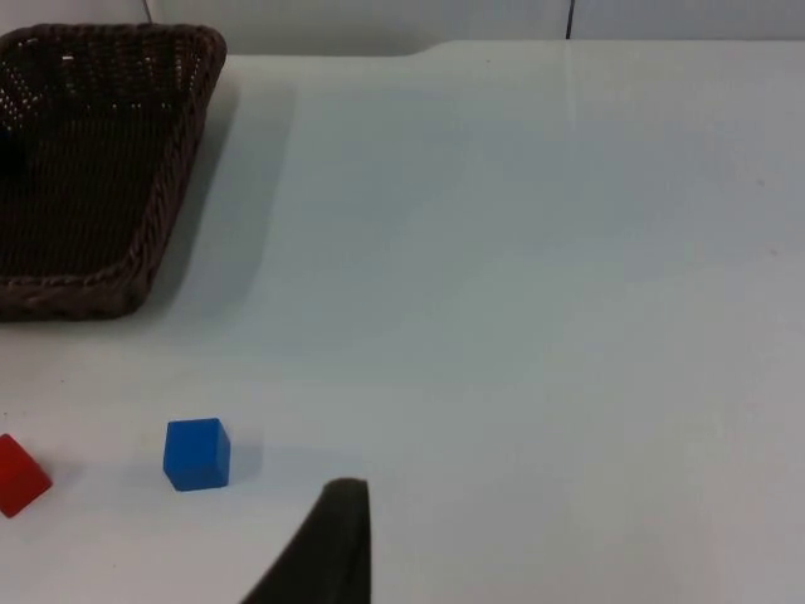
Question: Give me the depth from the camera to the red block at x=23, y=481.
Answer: 42.1 centimetres

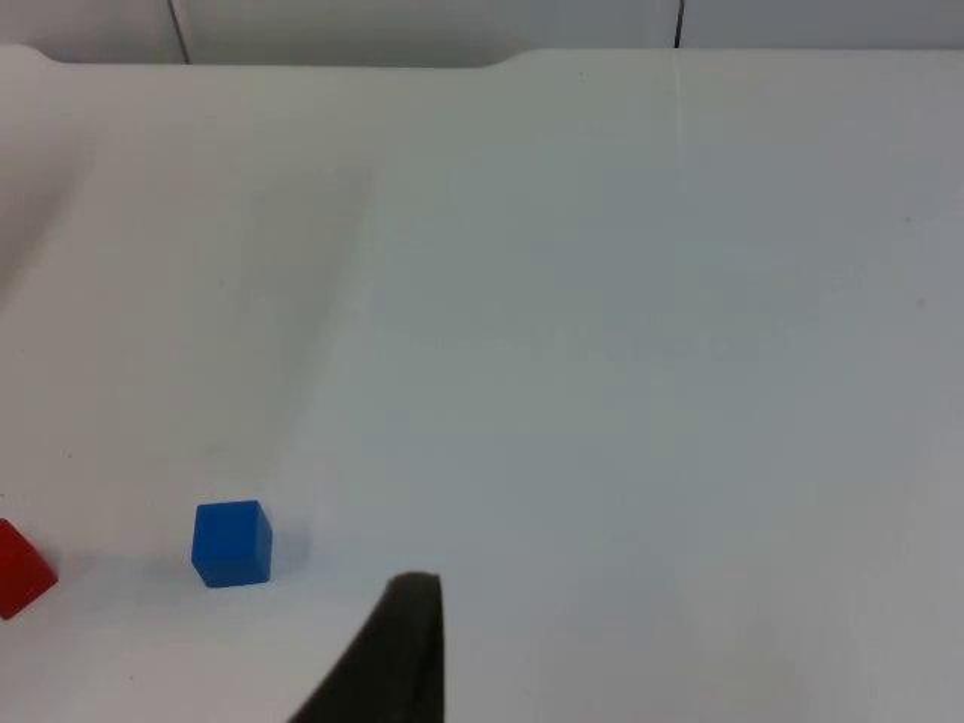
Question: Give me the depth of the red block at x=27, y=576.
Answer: 42.2 centimetres

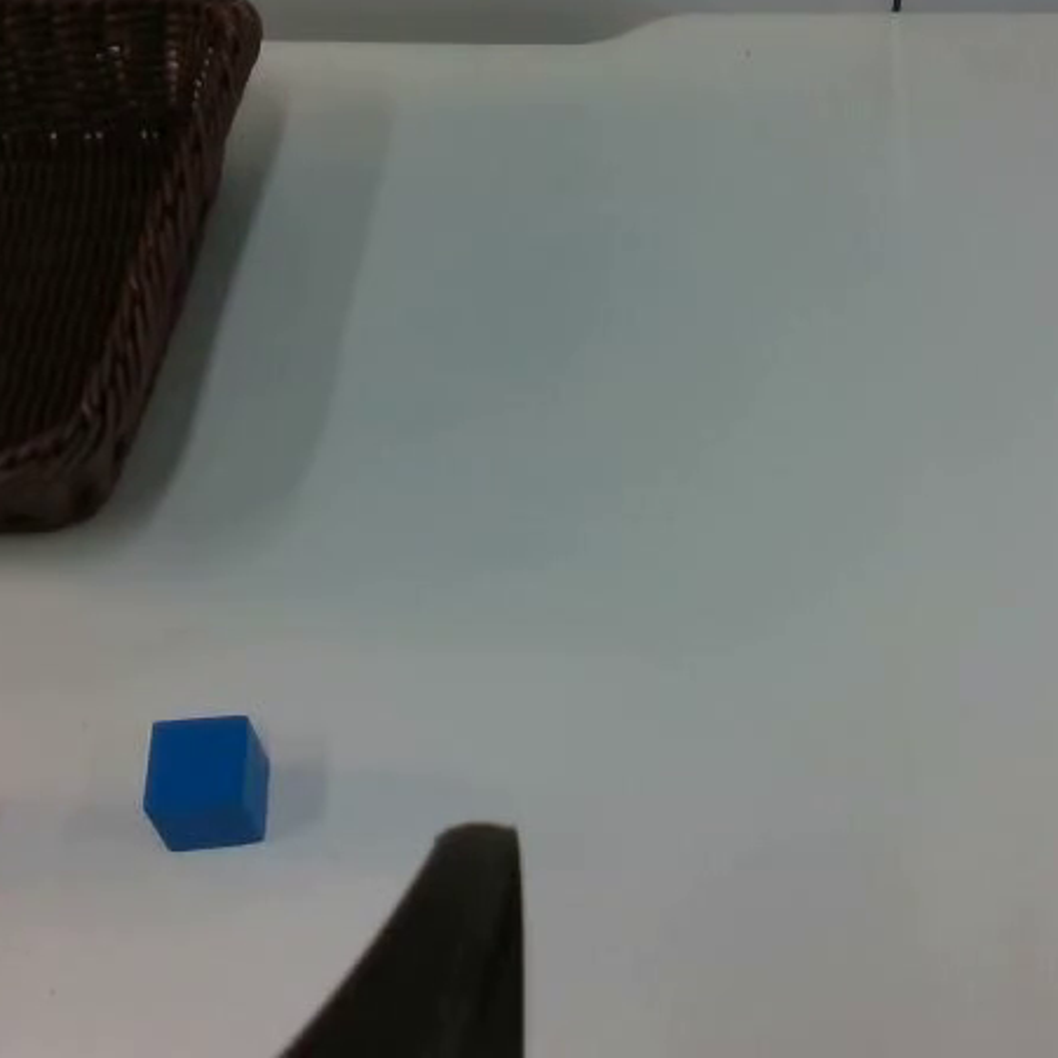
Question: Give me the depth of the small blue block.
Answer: 42.1 centimetres

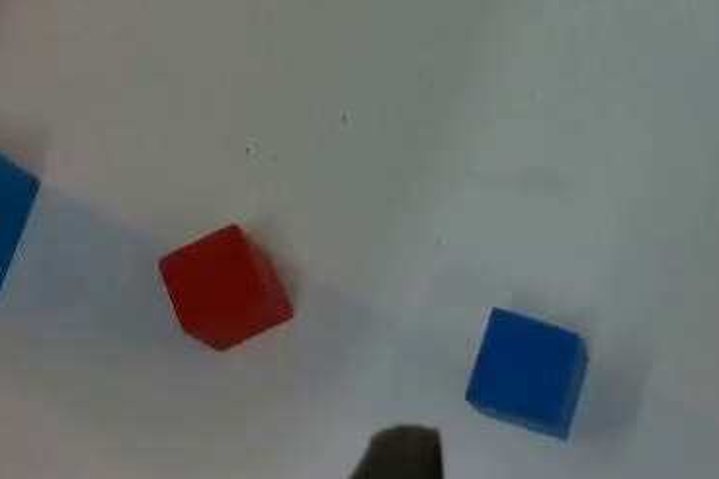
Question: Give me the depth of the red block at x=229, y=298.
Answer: 37.2 centimetres

